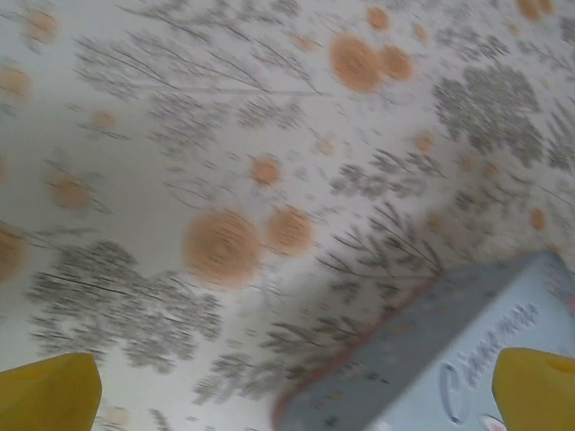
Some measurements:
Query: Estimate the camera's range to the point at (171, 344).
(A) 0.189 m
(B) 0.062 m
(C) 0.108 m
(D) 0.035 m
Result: A
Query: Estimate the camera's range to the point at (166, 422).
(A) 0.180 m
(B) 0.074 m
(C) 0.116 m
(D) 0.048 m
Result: A
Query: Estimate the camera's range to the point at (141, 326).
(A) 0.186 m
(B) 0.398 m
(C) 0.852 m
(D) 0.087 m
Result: A
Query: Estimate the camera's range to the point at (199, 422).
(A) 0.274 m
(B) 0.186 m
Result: B
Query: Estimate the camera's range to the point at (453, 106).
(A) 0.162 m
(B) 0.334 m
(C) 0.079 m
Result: B
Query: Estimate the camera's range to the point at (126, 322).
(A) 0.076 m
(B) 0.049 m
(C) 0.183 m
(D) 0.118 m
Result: C
